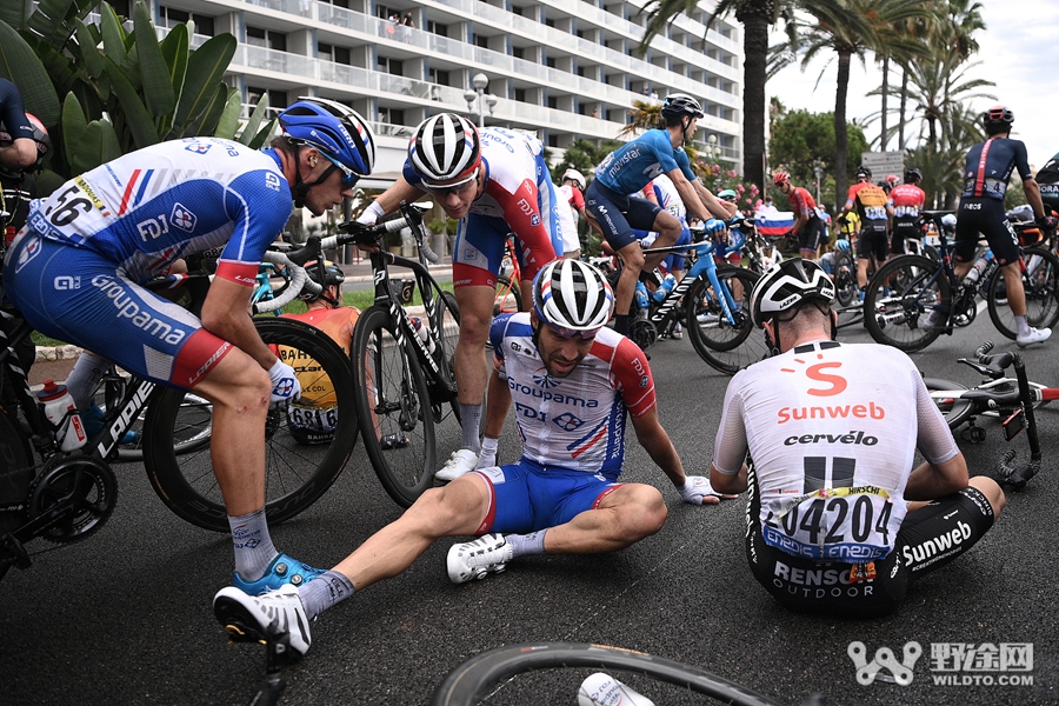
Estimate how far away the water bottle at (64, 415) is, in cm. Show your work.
Edges: (47, 379), (77, 449)
Real span: about 31.2 cm
Span in pixels = sqrt((77 - 47)^2 + (449 - 379)^2) = 76 px
Focal length: about 830 px
Depth = focal length * real span / span in pixels = 830 * 31.2 / 76 = 340.7 cm
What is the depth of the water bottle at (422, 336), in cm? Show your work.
Edges: (413, 316), (433, 353)
Real span: about 24.6 cm
Span in pixels = sqrt((433 - 413)^2 + (353 - 316)^2) = 42 px
Depth = focal length * real span / span in pixels = 830 * 24.6 / 42 = 486.1 cm
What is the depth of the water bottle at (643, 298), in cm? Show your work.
Edges: (642, 282), (642, 310)
Real span: about 29.3 cm
Span in pixels = 310 - 282 = 28 px
Depth = focal length * real span / span in pixels = 830 * 29.3 / 28 = 868.5 cm
